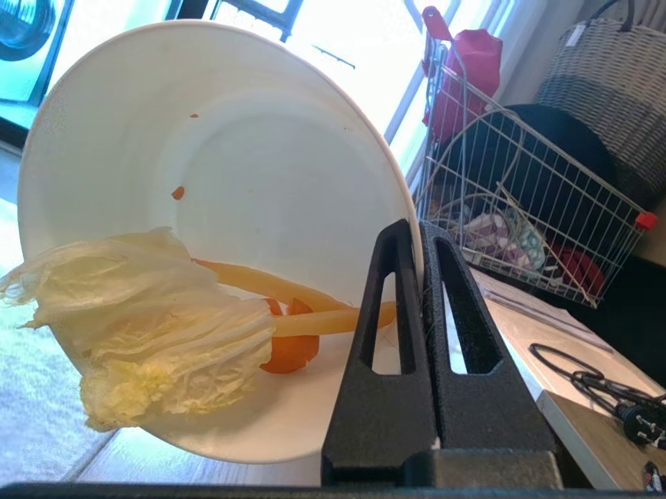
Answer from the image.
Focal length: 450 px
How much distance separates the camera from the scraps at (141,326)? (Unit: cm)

15.3

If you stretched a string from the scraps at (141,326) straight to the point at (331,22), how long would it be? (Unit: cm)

176.3

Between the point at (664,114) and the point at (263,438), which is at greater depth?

point at (664,114)

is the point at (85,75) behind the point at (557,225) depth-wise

No

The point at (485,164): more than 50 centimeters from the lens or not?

Yes

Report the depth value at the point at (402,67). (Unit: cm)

160.2

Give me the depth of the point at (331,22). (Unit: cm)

168.2

